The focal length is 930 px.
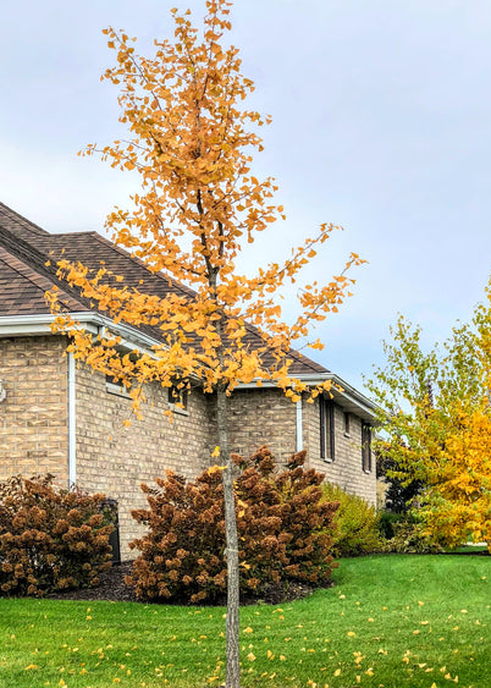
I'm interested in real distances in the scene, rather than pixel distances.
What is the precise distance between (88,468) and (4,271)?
10.2 ft

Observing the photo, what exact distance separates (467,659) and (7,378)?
7.35 m

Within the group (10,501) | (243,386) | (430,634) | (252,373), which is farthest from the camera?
(243,386)

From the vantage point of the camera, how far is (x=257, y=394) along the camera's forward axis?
1785 centimetres

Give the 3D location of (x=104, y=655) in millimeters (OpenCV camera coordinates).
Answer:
(-1156, 2552, 7571)

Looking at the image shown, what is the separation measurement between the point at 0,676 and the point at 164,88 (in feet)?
14.5

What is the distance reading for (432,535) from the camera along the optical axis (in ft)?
55.0

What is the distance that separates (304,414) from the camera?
17726mm

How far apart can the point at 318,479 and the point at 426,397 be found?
5.59 metres

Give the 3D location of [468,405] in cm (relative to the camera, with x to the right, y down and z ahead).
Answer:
(395, 108, 1650)

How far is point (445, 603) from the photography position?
10.8 meters

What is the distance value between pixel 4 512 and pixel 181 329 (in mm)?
5800

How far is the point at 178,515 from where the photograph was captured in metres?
11.0

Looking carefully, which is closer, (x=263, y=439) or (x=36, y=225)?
(x=263, y=439)

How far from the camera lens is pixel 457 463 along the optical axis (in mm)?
16275

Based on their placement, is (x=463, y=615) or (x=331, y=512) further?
(x=331, y=512)

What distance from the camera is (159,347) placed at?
6298 mm

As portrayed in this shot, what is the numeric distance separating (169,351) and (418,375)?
40.6 feet

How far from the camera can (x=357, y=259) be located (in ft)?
21.0

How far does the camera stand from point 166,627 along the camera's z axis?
9.02m

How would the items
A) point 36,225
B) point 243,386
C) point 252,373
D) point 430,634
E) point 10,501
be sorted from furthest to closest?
point 36,225 → point 243,386 → point 10,501 → point 430,634 → point 252,373

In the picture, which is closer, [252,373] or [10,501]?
[252,373]

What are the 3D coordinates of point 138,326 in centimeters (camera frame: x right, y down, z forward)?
(-184, -29, 1591)
